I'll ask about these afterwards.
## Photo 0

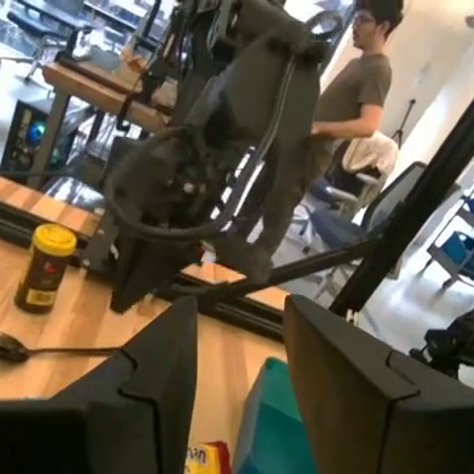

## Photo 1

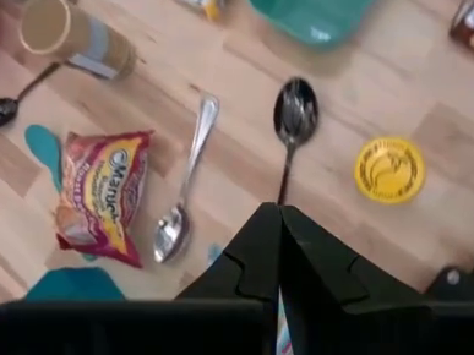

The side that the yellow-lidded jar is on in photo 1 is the right.
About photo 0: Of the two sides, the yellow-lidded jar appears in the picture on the left.
